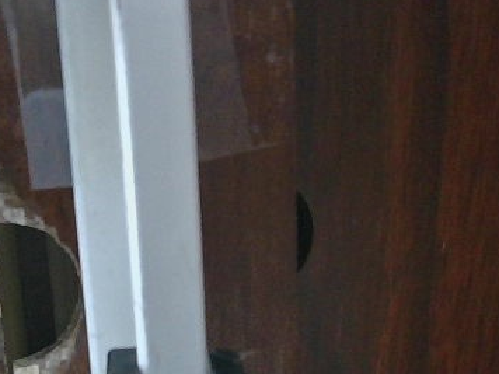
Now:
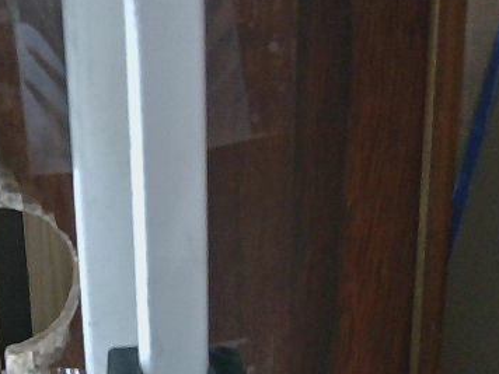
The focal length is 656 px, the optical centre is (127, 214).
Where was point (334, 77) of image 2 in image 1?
[423, 92]
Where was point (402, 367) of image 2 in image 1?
out of view
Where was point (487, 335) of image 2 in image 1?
out of view
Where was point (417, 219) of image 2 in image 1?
out of view
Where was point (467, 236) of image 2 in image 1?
out of view
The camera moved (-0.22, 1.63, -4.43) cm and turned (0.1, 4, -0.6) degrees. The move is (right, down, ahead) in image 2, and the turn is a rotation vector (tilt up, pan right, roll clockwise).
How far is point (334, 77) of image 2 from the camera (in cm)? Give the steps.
In image 1: (423, 92)
Lens distortion: small
With the camera's turn undone = (423, 92) rotated by (-0.1, -4, 0.6) degrees = (371, 99)
Disparity in x = 371 − 334 = 37 px
Pixels from centre = 371 − 127 = 244 px
Depth = (focal length × move right − pixels from centre × move ahead) ÷ disparity = (656 × (-0.22) − 244 × (-4.43)) ÷ 37 = (-144.32 − (-1080.92)) ÷ 37 = 936.6 ÷ 37 = 25.3 cm
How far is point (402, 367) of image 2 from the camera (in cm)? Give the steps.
In image 1: out of view, so can't triangulate
Depth ≈ 29.1 cm
